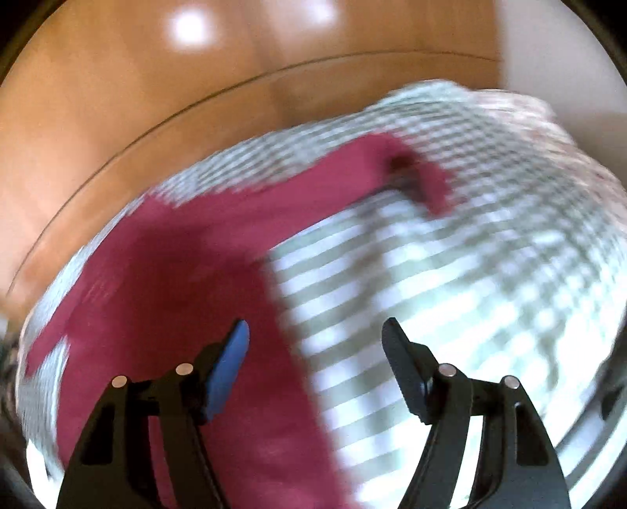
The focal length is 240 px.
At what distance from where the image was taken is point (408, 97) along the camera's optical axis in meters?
0.417

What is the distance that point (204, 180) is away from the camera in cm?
41.6

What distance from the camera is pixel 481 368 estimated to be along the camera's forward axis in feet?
0.477

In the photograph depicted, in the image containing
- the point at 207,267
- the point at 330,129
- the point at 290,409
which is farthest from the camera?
the point at 330,129

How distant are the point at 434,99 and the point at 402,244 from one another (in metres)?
0.426

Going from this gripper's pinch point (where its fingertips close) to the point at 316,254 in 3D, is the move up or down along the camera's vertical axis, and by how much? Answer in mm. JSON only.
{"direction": "up", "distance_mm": 44}

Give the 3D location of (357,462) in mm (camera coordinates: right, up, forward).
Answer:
(33, -145, 126)

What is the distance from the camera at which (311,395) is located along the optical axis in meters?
0.165

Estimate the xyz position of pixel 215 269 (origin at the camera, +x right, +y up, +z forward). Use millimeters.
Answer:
(-109, -8, 254)

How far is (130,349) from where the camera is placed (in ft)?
0.697

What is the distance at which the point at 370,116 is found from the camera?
42.3cm

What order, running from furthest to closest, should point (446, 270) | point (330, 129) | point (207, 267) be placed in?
point (330, 129) > point (207, 267) > point (446, 270)

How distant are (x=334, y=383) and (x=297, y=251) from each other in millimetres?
137

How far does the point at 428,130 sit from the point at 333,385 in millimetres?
441

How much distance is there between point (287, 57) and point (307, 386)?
54.3 cm

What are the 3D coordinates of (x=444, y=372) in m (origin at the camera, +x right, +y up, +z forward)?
(0.047, -0.039, 0.069)

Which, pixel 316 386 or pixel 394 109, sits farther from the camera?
pixel 394 109

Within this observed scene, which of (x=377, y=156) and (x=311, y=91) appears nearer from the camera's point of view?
(x=377, y=156)

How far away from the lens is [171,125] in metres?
0.374

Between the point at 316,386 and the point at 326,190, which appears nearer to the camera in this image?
the point at 316,386

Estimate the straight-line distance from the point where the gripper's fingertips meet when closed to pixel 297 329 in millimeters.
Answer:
75

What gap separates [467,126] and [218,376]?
1.765 feet

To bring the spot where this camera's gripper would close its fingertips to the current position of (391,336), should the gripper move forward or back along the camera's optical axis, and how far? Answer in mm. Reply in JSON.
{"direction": "back", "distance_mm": 29}

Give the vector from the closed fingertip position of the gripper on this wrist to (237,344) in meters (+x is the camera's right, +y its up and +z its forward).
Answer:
(-0.035, -0.001, -0.028)

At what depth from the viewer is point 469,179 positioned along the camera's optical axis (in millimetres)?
274

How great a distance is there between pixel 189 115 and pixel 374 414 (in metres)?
0.559

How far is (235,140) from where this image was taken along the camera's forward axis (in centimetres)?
45.6
